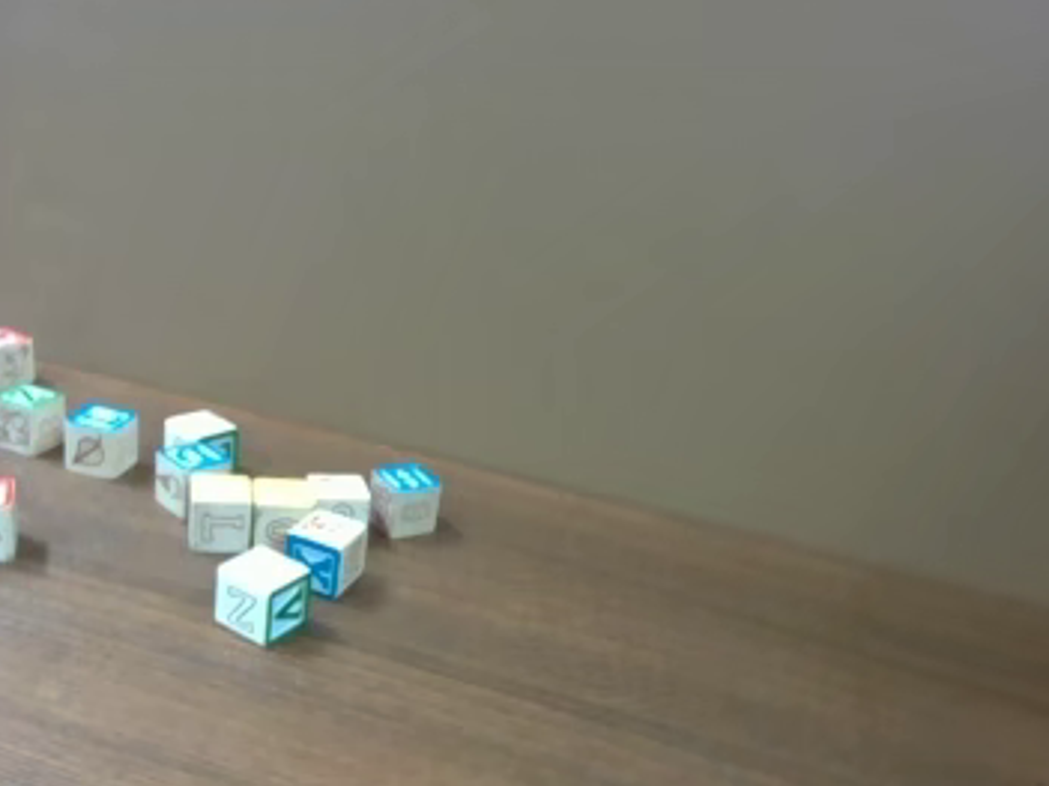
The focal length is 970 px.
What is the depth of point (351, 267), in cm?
62.1
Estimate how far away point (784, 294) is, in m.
0.574
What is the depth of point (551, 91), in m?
0.555
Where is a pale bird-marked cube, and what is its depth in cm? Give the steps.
Position in the image: (261, 593)
Opposite edges: (262, 548), (262, 644)
Size in the image = 644 − 548 = 96 px
True size ≈ 4.3 cm
Depth = focal length × true size ÷ size in the image = 970 × 4.3 ÷ 96 = 43.4 cm
